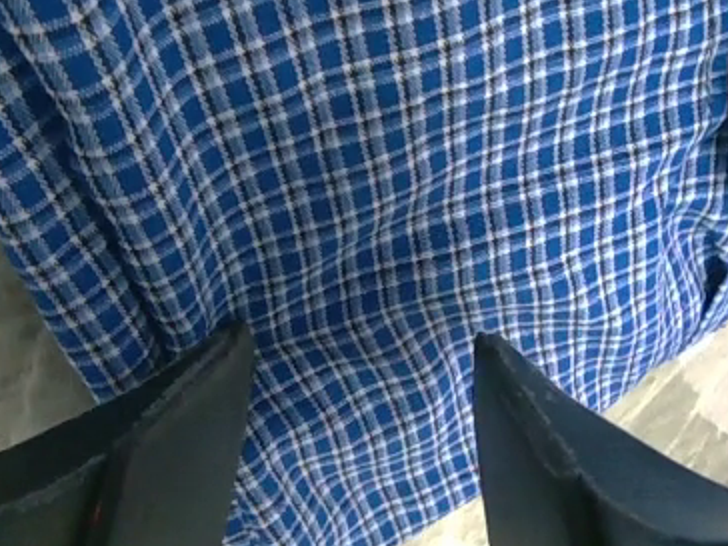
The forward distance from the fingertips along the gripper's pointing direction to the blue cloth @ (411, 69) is 22 mm.
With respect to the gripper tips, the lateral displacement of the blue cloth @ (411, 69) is 9 mm right.
